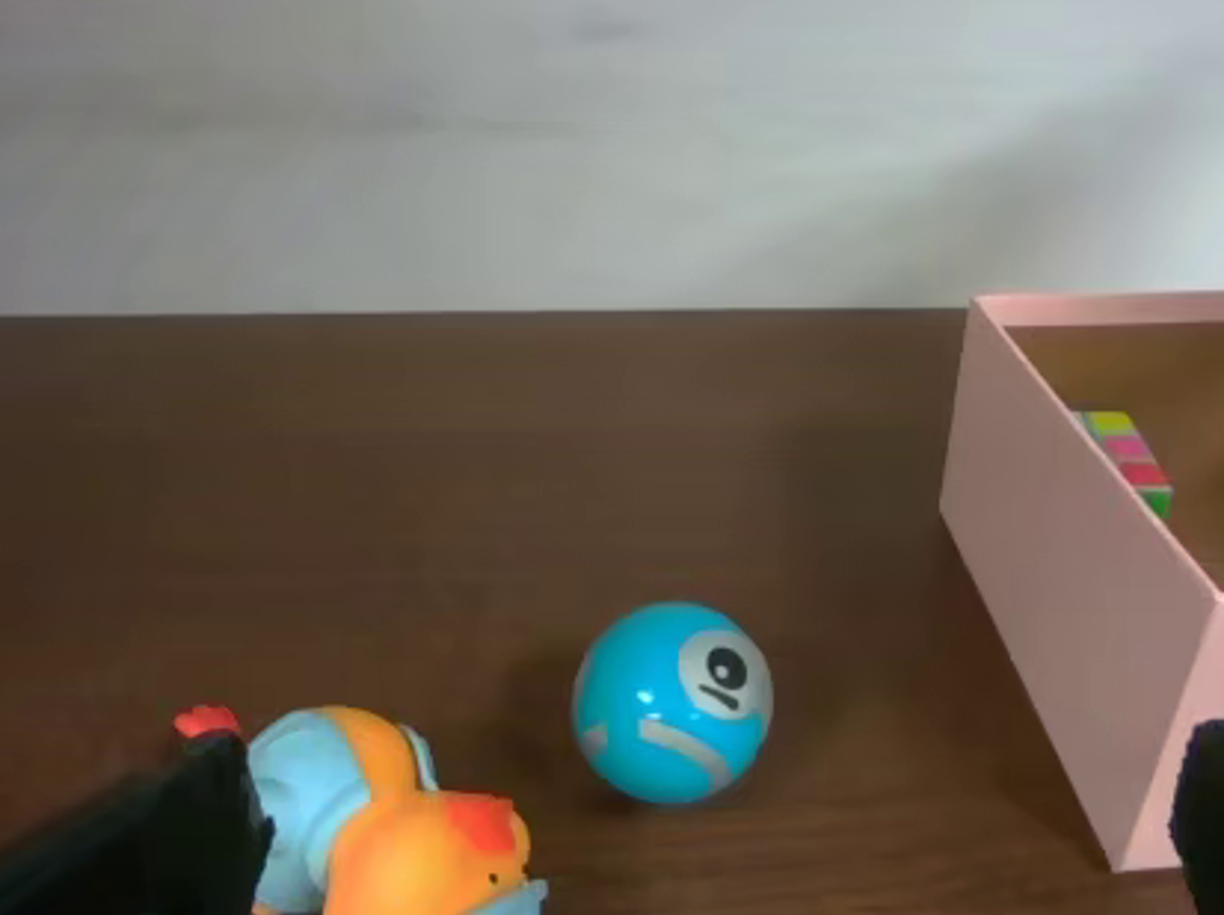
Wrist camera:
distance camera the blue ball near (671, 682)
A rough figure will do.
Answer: Depth: 26cm.
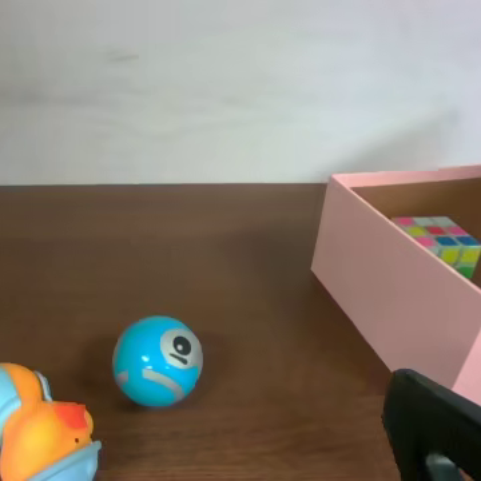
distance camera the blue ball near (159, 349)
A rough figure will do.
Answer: Depth: 26cm.
